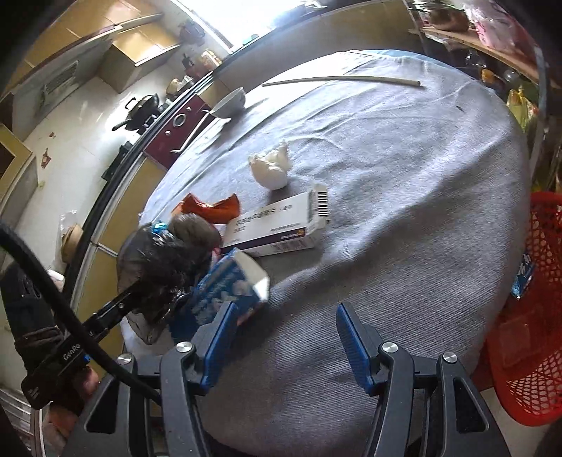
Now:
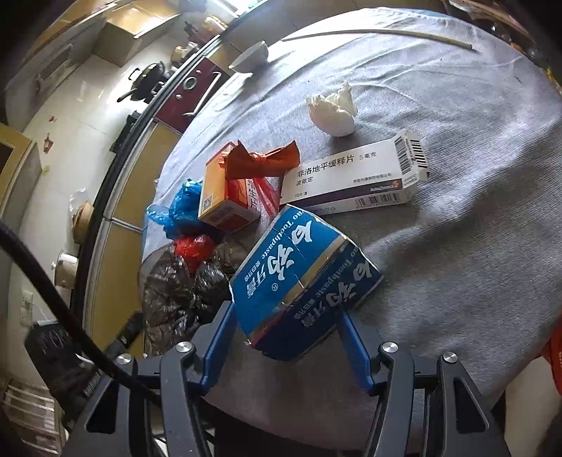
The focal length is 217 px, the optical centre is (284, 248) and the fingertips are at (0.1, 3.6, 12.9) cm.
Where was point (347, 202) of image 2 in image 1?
[265, 248]
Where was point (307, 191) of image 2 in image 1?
[239, 238]
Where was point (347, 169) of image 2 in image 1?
[269, 219]
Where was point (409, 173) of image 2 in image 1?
[311, 222]
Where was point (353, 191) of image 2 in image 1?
[269, 239]
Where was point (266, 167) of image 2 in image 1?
[213, 216]
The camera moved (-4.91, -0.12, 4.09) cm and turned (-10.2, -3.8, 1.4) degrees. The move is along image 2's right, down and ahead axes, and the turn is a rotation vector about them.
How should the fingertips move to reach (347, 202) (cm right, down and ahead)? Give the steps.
Match in image 1: (265, 248)
Lens distortion: small
Without the rotation = (265, 248) rotated by (10.2, 3.8, -1.4) degrees = (279, 209)
Disparity in x = 279 - 347 = -68 px
Pixels from centre = 279 - 284 = -5 px
Depth = (focal length × move right - pixels from centre × move ahead) / disparity = (217 × (-4.91) - (-5) × 4.09) / (-68) = (-1065.47 - (-20.45)) / (-68) = -1045.02 / (-68) = 15.4 cm
Right of the camera ≈ 4.7 cm
Down from the camera ≈ -3.4 cm
Offset = (right, down, depth) - fingertips = (4.7, -3.4, 15.4) - (0.1, 3.6, 12.9) = (4.6, -7.0, 2.5) cm
Would the fingertips close on that exact spot? no
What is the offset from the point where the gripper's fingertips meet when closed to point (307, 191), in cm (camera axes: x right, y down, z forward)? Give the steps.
Match in image 1: (239, 238)
Lens distortion: small
Without the rotation = (239, 238) rotated by (10.2, 3.8, -1.4) degrees = (252, 200)
Disparity in x = 252 - 307 = -55 px
Pixels from centre = 252 - 284 = -32 px
Depth = (focal length × move right - pixels from centre × move ahead) / disparity = (217 × (-4.91) - (-32) × 4.09) / (-55) = (-1065.47 - (-130.88)) / (-55) = -934.59 / (-55) = 17.0 cm
Right of the camera = (x - centre x) × depth / focal length = (307 - 284) × 17.0 / 217 = 1.8 cm
Down from the camera = (y - centre y) × depth / focal length = (191 - 248) × 17.0 / 217 = -4.5 cm
Offset = (right, down, depth) - fingertips = (1.8, -4.5, 17.0) - (0.1, 3.6, 12.9) = (1.7, -8.1, 4.1) cm
Would the fingertips close on that exact spot? no
